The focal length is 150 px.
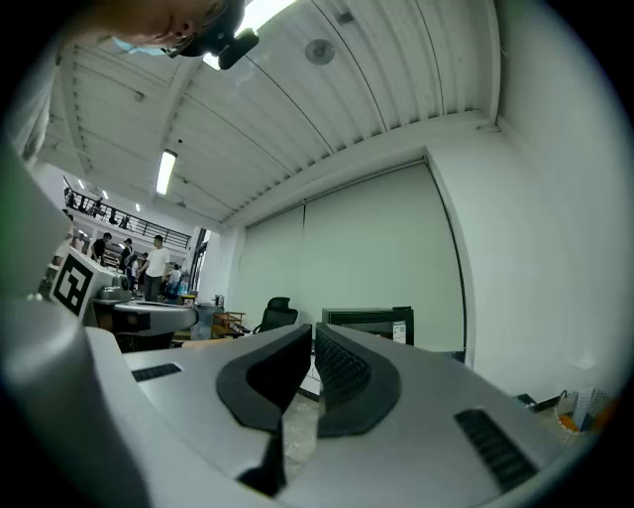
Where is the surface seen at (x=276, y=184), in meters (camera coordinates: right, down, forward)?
(-0.720, -1.160, 2.421)

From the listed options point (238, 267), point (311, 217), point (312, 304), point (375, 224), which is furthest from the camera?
point (238, 267)

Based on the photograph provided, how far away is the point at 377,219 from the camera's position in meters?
1.572

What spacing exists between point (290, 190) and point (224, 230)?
2.562 metres

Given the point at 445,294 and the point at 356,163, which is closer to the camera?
the point at 445,294

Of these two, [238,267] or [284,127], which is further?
[238,267]

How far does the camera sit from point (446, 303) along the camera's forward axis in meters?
1.016

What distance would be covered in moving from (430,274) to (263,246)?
255.4cm

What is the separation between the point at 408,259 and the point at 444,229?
452 millimetres

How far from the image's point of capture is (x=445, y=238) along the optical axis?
1138 mm

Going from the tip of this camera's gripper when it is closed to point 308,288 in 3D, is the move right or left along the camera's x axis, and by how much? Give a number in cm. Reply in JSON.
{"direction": "left", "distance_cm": 11.7}

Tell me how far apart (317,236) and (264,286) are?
124.5cm

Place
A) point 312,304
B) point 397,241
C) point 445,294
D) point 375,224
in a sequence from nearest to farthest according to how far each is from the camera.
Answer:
point 445,294 < point 397,241 < point 375,224 < point 312,304

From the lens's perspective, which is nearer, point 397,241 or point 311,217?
point 397,241

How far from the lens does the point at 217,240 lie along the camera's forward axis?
3764 millimetres

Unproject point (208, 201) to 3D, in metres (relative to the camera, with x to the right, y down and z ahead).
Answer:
(-2.384, -1.062, 2.734)

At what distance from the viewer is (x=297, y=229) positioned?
224.4 centimetres

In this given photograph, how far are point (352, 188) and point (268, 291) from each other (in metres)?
1.969

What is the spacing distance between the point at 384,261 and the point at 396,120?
1.622 m

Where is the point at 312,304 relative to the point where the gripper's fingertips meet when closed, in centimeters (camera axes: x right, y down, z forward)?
(-6.4, 60.0, 166.4)

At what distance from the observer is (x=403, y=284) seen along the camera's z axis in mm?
1270

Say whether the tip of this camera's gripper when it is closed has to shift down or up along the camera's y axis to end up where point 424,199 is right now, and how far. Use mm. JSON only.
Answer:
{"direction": "up", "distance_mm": 582}

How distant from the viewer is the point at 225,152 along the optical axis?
5.628 feet

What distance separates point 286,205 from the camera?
2.473 meters

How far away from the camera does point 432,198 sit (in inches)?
50.05

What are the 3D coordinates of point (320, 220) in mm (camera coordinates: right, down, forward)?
(30, -415, 2034)

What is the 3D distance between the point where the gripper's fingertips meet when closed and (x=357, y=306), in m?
1.510
